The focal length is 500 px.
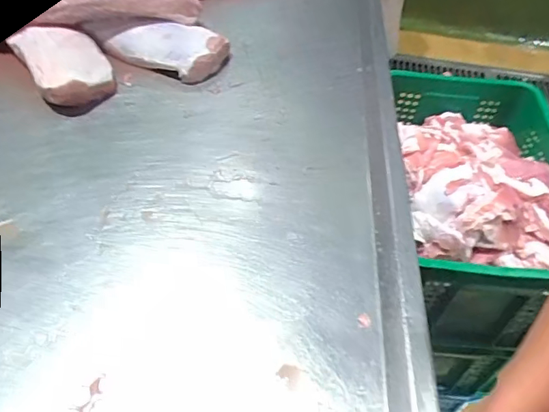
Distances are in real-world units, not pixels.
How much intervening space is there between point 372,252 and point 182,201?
0.938 feet

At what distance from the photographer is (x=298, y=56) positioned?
1027 millimetres

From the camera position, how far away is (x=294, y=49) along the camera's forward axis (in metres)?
1.044

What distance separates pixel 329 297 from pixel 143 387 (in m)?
0.249

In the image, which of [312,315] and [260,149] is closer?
[312,315]

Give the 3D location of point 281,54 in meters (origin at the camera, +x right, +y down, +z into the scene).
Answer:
(0.015, -0.310, 1.025)

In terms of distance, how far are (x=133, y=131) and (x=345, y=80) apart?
416 millimetres

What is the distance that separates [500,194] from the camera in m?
0.855

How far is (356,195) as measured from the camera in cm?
75.5

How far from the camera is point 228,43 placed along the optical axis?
39.38 inches

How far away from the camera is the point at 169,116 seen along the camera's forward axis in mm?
886

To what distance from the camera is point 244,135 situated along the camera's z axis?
857mm

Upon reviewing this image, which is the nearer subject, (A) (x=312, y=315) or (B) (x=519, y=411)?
(B) (x=519, y=411)

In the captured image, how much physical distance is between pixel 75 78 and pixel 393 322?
647 millimetres

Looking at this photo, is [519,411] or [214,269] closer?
[519,411]

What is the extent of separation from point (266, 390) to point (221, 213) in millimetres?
265

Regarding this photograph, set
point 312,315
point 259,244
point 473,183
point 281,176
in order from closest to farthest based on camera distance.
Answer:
1. point 312,315
2. point 259,244
3. point 281,176
4. point 473,183

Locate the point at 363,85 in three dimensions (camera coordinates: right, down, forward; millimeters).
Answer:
(166, -224, 936)

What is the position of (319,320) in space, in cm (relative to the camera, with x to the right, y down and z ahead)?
(5.6, 14.1, 62.1)

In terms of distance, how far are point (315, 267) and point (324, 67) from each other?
47.5 centimetres

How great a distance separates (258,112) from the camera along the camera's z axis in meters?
0.903

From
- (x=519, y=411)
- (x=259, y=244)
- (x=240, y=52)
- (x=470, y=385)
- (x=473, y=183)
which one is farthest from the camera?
(x=470, y=385)

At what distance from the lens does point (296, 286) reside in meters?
0.655
